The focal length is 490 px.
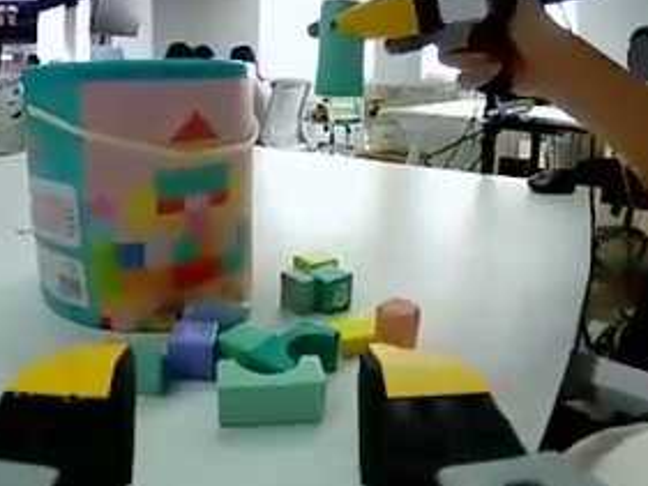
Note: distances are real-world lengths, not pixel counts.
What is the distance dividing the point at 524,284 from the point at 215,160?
12.42 inches

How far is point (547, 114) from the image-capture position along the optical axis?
1.134 metres

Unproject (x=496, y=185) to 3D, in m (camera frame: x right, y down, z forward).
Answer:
(0.315, -0.091, 0.844)

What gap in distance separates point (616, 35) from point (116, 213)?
196.49 inches

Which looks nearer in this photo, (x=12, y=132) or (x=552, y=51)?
(x=552, y=51)

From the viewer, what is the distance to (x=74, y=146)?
0.964ft

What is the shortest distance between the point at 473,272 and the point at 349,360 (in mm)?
201

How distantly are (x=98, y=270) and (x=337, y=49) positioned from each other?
0.741 ft

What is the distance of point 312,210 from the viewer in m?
0.689

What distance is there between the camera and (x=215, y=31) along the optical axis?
17.643 feet

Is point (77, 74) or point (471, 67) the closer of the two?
point (77, 74)

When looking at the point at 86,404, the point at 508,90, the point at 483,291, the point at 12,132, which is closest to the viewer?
the point at 86,404

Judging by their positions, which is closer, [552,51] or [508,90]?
[552,51]

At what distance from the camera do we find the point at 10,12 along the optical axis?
260.8cm

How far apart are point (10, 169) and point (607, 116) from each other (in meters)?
1.036

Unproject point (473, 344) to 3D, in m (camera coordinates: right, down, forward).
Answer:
(0.115, 0.080, 0.355)

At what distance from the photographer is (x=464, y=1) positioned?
25.9 cm

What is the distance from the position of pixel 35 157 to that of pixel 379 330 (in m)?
0.278

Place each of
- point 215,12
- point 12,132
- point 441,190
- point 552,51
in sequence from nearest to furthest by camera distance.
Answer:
point 552,51 < point 441,190 < point 12,132 < point 215,12

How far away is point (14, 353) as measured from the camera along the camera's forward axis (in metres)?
0.294

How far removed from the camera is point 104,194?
307 millimetres

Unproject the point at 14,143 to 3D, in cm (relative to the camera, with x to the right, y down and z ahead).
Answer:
(-162.4, -47.2, 216.8)

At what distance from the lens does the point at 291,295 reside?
0.405m
